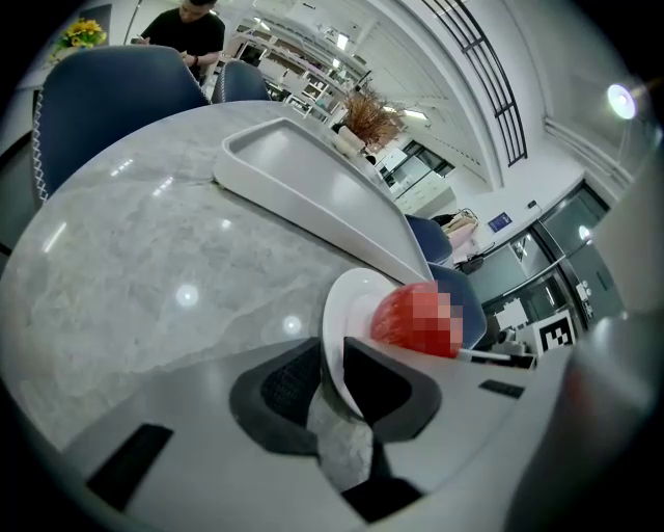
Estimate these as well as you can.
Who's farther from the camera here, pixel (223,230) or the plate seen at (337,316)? The plate seen at (337,316)
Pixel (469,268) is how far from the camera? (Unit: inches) 85.4 inches
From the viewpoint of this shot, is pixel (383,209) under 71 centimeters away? Yes
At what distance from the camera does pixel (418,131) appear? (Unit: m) 3.637 meters
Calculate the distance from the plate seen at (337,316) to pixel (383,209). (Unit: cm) 31.6 centimeters
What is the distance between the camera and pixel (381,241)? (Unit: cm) 25.7 centimeters
